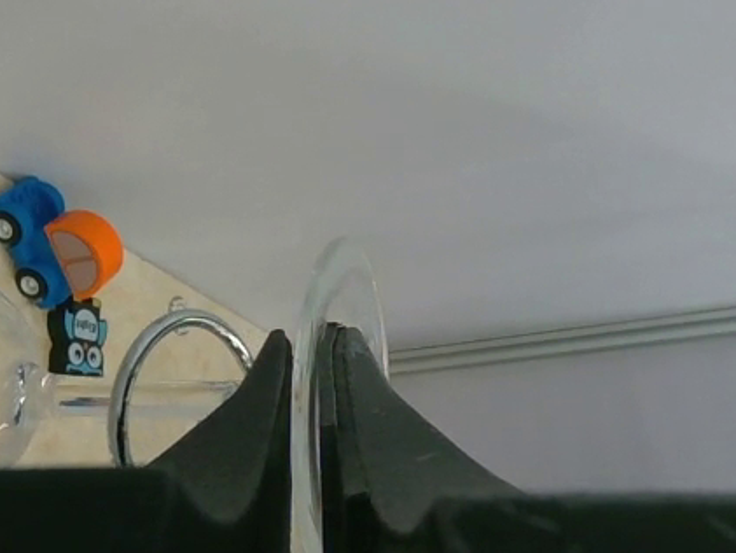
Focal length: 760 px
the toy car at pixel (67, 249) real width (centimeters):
7.3
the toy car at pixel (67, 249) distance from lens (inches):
22.5
